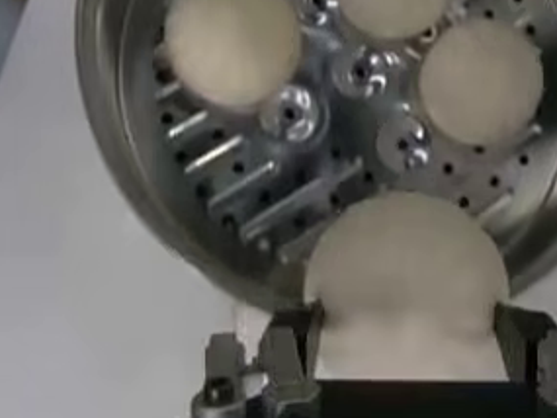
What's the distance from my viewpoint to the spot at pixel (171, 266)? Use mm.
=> 530 mm.
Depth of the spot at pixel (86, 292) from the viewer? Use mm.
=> 527 mm.
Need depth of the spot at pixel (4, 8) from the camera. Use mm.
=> 1087 mm.
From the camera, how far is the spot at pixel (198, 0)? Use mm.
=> 355 mm.
